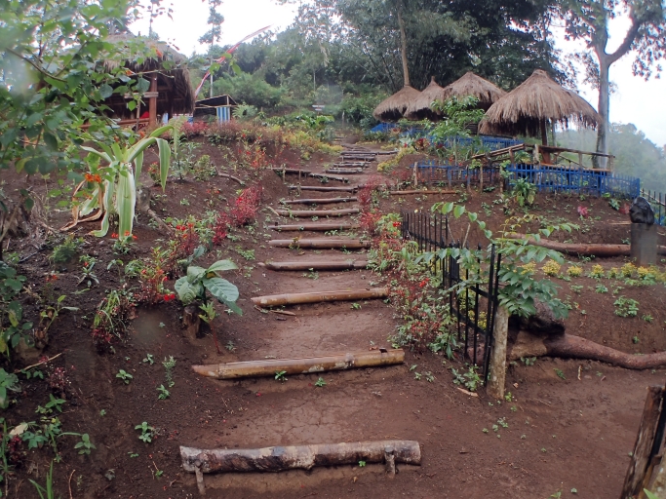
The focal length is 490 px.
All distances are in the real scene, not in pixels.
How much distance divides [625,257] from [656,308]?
2.74m

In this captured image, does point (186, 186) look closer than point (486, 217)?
Yes

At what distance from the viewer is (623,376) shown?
15.4 ft

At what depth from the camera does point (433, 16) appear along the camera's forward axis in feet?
70.9

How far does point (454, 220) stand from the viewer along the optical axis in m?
9.13

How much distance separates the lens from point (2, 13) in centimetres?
202

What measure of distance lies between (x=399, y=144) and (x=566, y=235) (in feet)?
30.8

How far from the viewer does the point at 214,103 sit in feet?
69.7

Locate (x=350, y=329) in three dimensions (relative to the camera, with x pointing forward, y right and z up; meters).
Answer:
(4.61, 0.17, -0.76)

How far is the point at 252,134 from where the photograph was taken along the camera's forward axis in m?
11.6

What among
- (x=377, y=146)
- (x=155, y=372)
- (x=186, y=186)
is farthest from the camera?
(x=377, y=146)

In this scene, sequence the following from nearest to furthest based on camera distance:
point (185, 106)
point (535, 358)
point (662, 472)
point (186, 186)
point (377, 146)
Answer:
point (662, 472)
point (535, 358)
point (186, 186)
point (185, 106)
point (377, 146)

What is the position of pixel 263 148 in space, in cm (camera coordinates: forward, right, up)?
(1143, -163, 238)

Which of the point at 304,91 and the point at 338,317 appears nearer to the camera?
the point at 338,317

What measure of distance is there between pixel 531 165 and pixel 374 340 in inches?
330

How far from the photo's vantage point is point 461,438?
3.32 meters

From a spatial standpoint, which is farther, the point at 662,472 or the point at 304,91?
the point at 304,91

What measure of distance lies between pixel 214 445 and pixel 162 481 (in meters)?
0.37

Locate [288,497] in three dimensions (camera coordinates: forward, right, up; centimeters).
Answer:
(288, -27, -146)

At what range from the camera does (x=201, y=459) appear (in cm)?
294

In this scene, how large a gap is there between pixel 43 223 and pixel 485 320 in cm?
417

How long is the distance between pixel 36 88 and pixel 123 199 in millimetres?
2185

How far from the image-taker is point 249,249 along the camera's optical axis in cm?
661
